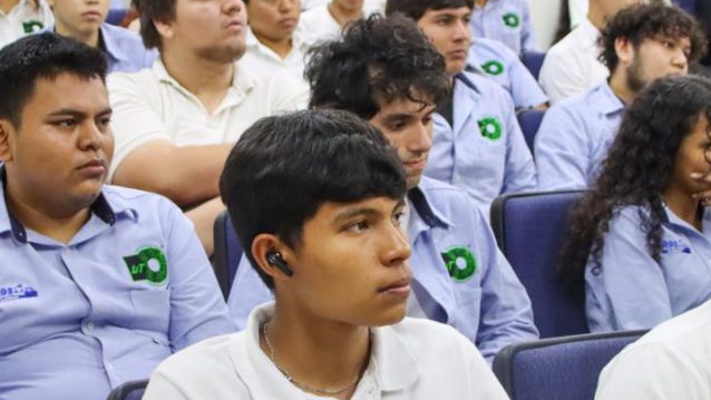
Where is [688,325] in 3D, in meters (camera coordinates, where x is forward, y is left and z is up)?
(1.64, -0.42, -0.16)

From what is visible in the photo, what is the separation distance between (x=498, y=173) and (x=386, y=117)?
1025 millimetres

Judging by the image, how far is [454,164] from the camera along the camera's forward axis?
3219mm

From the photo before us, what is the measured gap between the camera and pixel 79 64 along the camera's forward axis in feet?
7.18

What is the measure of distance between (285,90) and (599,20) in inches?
77.3

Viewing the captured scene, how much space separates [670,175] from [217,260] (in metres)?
0.88

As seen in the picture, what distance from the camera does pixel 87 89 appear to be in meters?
2.17

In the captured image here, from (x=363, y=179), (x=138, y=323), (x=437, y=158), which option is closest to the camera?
(x=363, y=179)

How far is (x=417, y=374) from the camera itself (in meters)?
1.53

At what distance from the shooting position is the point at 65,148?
210cm

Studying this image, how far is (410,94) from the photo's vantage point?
231 centimetres

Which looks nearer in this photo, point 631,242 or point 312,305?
point 312,305

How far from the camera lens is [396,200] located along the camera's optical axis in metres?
1.52

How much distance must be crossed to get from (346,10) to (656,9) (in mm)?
1842

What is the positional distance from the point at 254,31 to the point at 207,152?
5.70 ft

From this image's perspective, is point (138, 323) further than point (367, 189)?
Yes

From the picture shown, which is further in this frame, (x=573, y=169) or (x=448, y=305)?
(x=573, y=169)

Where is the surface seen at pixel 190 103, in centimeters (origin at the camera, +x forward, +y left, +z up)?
(315, 39, 23)

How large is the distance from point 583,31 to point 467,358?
339 cm

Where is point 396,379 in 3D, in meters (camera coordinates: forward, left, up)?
(1.52, -0.05, -0.21)

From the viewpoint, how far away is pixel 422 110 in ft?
7.63

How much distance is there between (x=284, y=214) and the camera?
1.51m

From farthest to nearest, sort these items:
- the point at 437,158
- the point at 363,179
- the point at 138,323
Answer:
1. the point at 437,158
2. the point at 138,323
3. the point at 363,179
